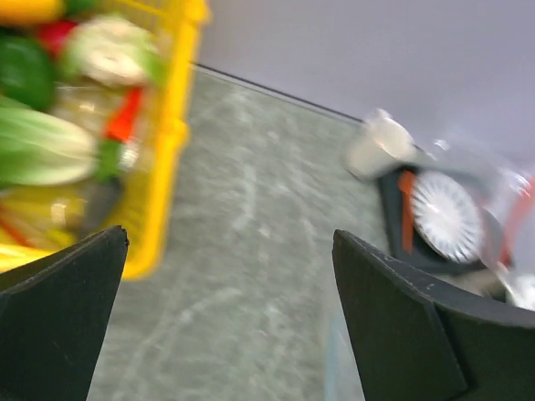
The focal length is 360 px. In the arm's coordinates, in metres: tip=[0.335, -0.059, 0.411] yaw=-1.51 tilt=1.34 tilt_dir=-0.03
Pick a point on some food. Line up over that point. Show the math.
Food: pixel (16, 128)
Where the gripper would land: (125, 321)
Offset right in the picture ≈ -0.166 m
Offset up in the picture ≈ 0.196 m
Picture right, in the arm's axes = (cos(yaw), sin(yaw)) = (cos(-1.51), sin(-1.51)) = (0.061, -0.998)
Picture up, in the arm's axes = (-sin(yaw), cos(yaw)) = (0.998, 0.061)
Move = offset right × picture right + offset up × picture up = -0.166 × (0.061, -0.998) + 0.196 × (0.998, 0.061) = (0.185, 0.178) m
New position = tip + move = (0.335, -0.059) + (0.185, 0.178) = (0.520, 0.119) m
Length of the move = √(0.185² + 0.178²) = 0.257 m
Lined up before the move (within 0.02 m)? 0.257 ≥ 0.02, so no
